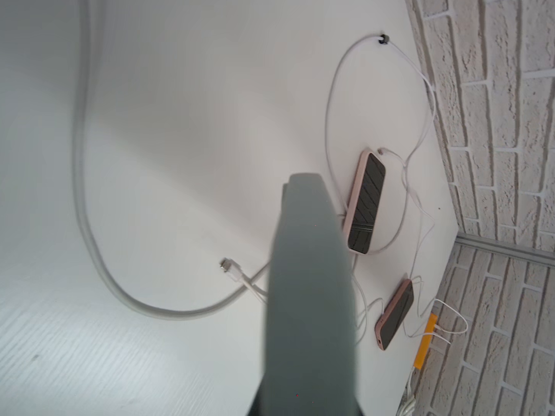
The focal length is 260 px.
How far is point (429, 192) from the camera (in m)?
0.638
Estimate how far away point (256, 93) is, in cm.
26.5
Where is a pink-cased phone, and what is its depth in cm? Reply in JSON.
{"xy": [366, 151], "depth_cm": 40.9}
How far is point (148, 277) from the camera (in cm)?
21.7
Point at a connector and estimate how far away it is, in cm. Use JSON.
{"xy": [231, 268], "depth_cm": 27.2}
